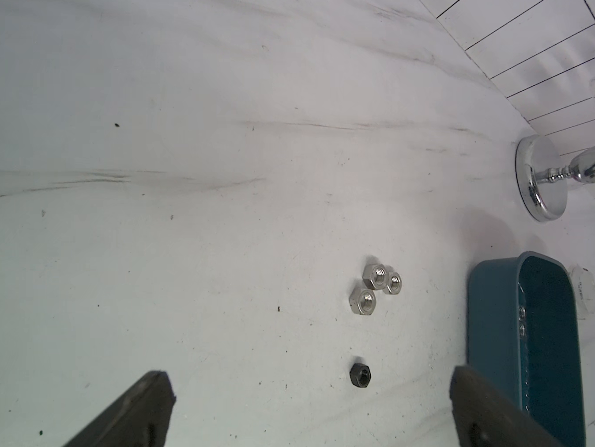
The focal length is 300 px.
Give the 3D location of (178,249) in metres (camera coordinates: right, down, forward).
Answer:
(-0.087, 0.017, 0.219)

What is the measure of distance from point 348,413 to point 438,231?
0.748ft

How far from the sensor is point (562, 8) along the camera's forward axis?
0.394m

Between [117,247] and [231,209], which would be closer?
[117,247]

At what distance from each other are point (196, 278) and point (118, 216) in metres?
0.067

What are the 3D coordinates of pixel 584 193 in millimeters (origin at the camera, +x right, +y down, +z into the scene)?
(645, -65, 668)

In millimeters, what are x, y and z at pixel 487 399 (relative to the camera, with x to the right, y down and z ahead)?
(48, 41, 76)

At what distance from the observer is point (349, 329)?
294mm

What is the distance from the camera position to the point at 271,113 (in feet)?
0.889

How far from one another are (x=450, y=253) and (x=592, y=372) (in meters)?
0.488

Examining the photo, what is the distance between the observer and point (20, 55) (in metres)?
0.180

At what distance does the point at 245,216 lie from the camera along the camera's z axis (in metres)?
0.249

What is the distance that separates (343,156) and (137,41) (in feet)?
0.667

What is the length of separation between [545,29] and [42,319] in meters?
0.647

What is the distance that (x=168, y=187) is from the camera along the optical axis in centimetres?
21.9

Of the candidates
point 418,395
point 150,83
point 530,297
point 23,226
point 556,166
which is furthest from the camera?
point 556,166

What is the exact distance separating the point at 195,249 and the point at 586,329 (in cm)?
76.8

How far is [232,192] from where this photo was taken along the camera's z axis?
0.244m

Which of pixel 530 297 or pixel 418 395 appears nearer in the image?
pixel 418 395

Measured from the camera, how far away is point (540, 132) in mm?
570

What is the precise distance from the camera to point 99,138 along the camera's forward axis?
0.651ft

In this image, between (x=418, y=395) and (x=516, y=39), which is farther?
(x=516, y=39)

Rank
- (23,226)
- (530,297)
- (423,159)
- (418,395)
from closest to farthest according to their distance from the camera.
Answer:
(23,226) < (418,395) < (423,159) < (530,297)
